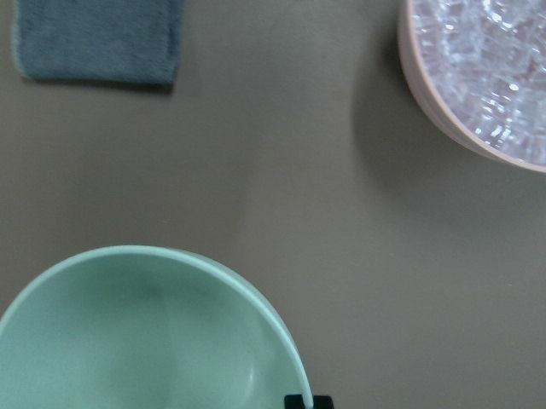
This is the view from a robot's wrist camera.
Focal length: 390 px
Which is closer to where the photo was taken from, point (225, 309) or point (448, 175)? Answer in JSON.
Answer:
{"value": "point (225, 309)"}
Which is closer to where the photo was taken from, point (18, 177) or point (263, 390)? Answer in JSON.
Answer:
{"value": "point (263, 390)"}
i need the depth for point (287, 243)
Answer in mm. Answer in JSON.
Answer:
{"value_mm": 331}
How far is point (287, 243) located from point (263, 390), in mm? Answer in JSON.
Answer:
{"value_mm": 149}
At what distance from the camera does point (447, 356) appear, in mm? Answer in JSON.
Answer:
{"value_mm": 342}
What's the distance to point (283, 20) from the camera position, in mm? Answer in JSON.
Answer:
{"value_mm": 319}
